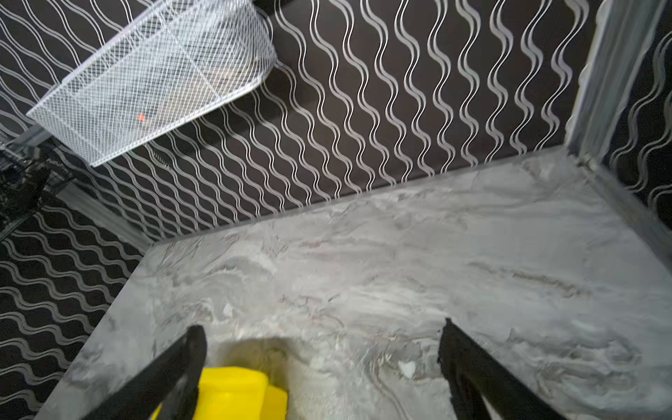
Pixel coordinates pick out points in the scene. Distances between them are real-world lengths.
Straight-line distance, the point at (364, 263) to the point at (76, 99): 0.52 metres.
Looking through the camera, the point at (531, 194) is about 0.38 metres away.
Measured from the camera, the point at (76, 99) is 0.36 metres away.
From where the picture was taken, the point at (522, 95) is about 0.39 metres away.
The distance between the camera and the point at (285, 345) comes out to 0.39 metres.
The estimated depth of the point at (511, 236) from the camera is 0.35 metres.
The point at (364, 263) is at a depth of 0.42 metres.
